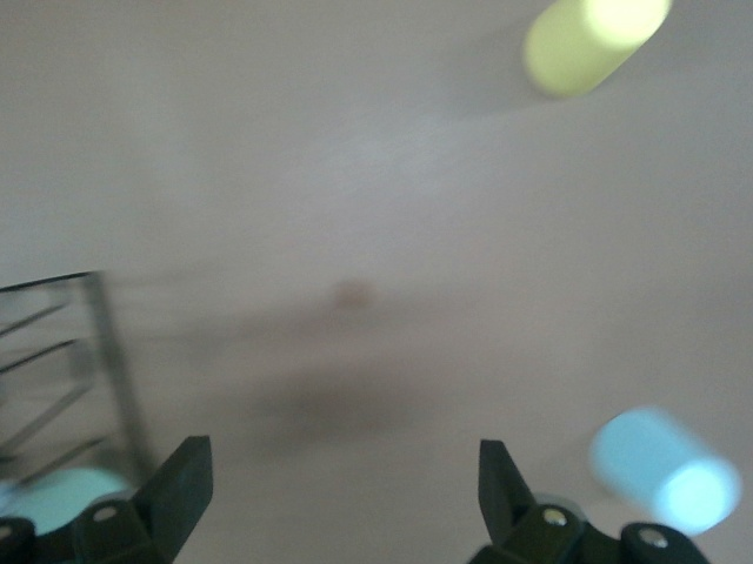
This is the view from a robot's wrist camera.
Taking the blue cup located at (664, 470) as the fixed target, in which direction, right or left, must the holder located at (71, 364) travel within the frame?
right

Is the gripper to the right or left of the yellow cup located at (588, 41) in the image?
left

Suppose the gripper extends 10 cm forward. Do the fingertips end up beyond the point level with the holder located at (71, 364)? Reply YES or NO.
NO

